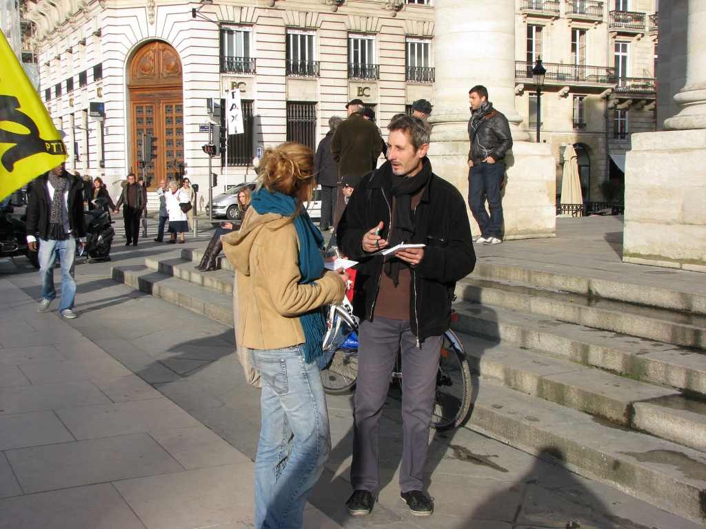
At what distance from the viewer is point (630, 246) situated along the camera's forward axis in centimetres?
757

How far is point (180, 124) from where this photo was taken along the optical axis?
34.5m

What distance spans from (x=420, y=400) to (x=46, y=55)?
47.9 metres

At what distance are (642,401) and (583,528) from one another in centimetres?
113

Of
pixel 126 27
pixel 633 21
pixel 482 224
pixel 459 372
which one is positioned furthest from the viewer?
pixel 633 21

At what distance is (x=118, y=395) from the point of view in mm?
5992

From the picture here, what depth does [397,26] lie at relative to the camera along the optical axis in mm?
37062

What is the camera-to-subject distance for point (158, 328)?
8812 millimetres

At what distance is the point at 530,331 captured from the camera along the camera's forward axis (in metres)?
5.95

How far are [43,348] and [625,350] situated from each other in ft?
18.0

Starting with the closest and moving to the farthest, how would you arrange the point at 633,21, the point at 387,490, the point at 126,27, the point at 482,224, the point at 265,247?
the point at 265,247
the point at 387,490
the point at 482,224
the point at 126,27
the point at 633,21

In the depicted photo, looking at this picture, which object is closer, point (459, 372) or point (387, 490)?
point (387, 490)

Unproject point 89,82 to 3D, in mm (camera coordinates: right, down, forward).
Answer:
(-12938, -8970, 38031)

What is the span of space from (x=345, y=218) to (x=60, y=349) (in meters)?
4.60

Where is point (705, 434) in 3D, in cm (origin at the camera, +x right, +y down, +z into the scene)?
(190, 92, 418)

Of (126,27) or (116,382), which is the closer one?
(116,382)

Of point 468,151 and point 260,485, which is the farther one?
point 468,151

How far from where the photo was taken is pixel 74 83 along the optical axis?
133ft

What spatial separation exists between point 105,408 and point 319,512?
8.00 ft

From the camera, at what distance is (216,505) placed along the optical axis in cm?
390

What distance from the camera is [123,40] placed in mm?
34344

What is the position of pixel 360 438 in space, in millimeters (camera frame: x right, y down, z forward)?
(37, 892, 3963)

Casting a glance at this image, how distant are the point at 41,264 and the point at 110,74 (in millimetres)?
27479
